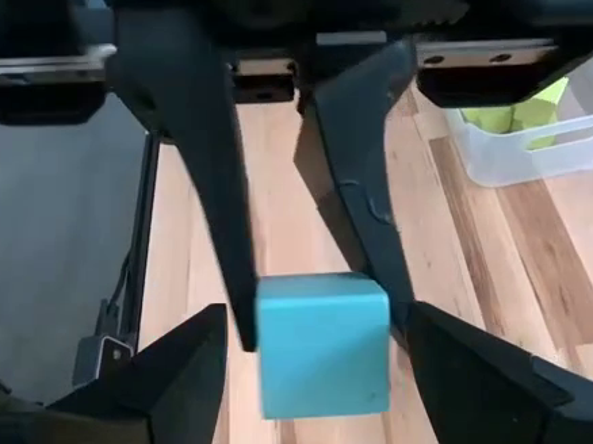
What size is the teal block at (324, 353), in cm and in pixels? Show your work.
True size ≈ 3.9 cm
Opposite edges: (321, 275), (328, 414)
Apparent size = √((328 − 321)² + (414 − 275)²) = 139 px
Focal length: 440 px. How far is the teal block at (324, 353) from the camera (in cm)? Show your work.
Distance from the camera = focal length × true size / apparent size = 440 × 3.9 / 139 = 12.3 cm
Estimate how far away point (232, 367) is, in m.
0.391
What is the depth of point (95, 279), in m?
1.655
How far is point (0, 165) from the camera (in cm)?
216.8
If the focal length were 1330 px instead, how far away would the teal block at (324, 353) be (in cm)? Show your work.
Distance from the camera = focal length × true size / apparent size = 1330 × 3.9 / 139 = 37.3 cm
